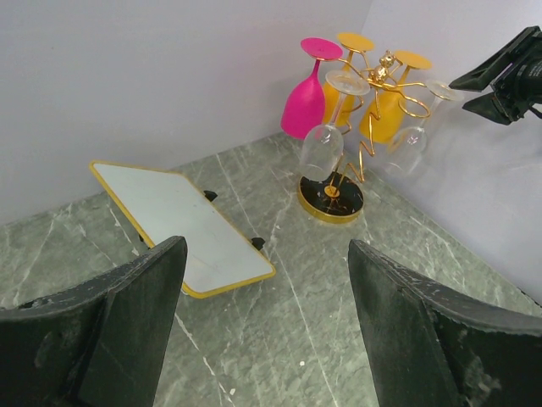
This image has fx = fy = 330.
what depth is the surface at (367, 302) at 122 mm.
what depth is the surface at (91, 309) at 77 mm.
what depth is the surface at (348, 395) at 485 mm.
